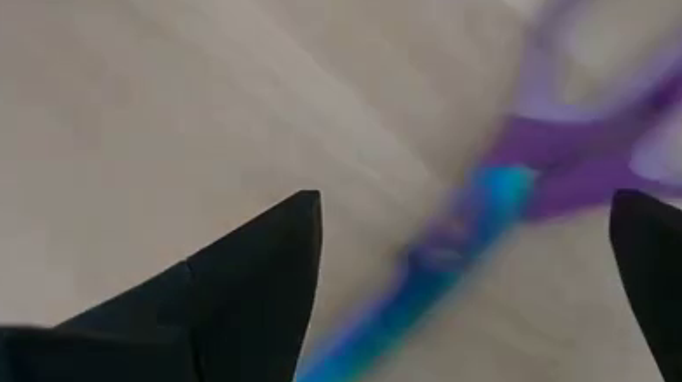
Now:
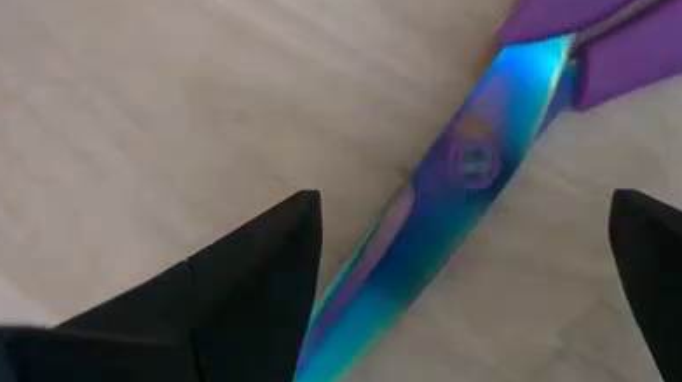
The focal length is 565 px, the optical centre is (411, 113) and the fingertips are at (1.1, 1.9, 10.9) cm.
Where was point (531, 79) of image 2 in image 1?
[502, 187]
